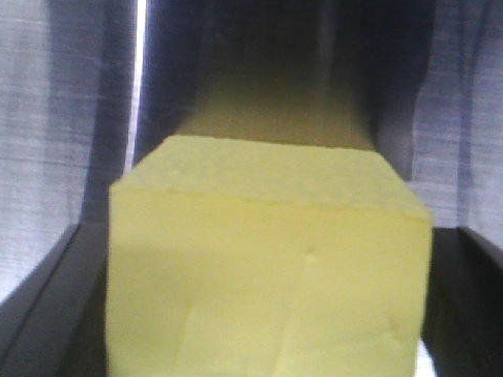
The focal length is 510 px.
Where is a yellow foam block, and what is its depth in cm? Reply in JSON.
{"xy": [268, 262], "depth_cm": 9.0}
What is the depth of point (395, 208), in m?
0.087
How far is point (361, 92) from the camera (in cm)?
14.4
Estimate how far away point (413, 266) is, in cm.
8.6
